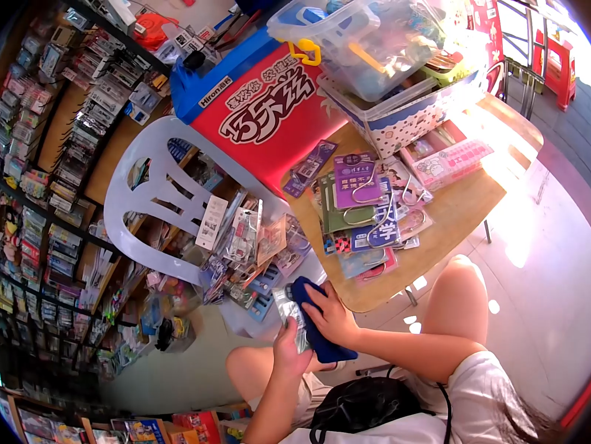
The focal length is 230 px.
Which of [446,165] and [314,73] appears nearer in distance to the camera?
[446,165]

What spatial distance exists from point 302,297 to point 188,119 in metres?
0.42

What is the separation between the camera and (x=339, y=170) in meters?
0.41

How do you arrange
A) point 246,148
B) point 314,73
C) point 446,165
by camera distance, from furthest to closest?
point 246,148
point 314,73
point 446,165

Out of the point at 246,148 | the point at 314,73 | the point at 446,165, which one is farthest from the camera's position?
the point at 246,148

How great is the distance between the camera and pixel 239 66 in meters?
0.35

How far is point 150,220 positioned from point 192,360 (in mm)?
1039

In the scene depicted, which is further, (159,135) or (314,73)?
(159,135)

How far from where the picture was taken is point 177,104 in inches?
15.90

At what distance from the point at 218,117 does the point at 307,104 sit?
0.20m

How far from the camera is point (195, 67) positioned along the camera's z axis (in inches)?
18.10

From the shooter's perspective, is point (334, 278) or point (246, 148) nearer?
point (334, 278)

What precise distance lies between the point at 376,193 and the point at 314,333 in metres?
0.27

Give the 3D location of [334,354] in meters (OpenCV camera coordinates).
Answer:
(0.074, 0.248, 0.373)

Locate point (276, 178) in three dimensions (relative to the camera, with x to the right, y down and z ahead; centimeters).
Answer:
(-5.1, -11.8, 60.9)

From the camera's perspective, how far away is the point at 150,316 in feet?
4.70

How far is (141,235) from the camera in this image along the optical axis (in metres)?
1.29

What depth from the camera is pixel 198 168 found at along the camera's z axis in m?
1.01

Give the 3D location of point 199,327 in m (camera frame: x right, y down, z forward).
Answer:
(-0.635, 0.700, 1.301)

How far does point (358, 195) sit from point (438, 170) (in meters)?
0.15

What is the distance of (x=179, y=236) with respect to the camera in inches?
53.17

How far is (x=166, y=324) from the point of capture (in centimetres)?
123.3

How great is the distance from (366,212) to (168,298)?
5.451 feet
